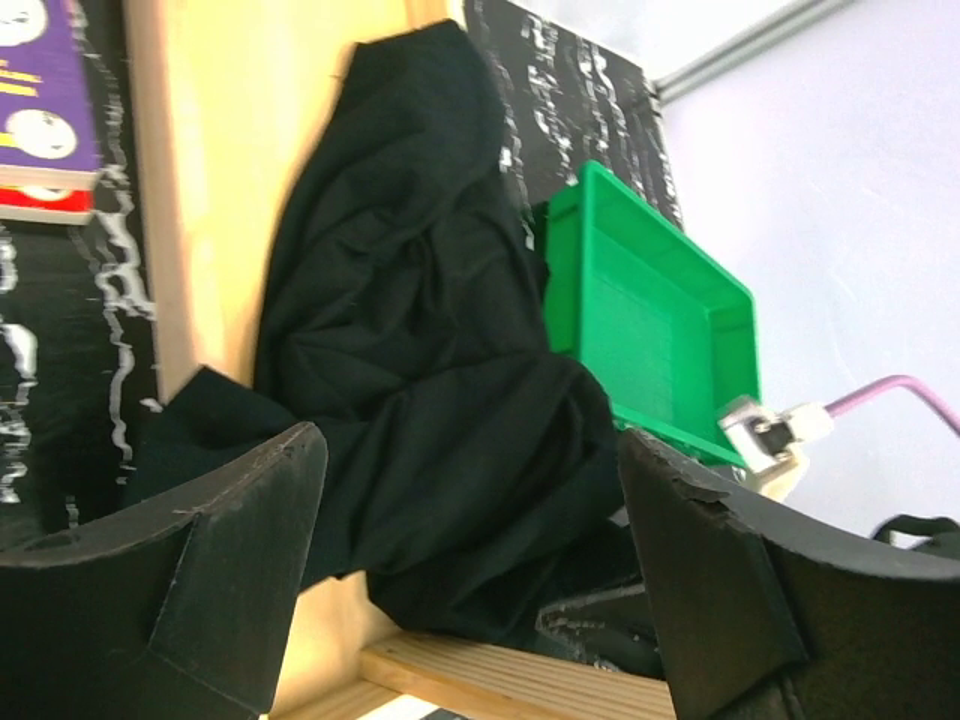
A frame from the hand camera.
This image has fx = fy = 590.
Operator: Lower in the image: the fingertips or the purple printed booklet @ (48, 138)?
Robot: The fingertips
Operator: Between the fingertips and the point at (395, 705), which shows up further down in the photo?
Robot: The point at (395, 705)
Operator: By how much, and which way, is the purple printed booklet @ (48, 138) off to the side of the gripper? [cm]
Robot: 20.1 to the left
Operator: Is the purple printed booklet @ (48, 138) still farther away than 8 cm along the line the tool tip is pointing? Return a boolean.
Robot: True
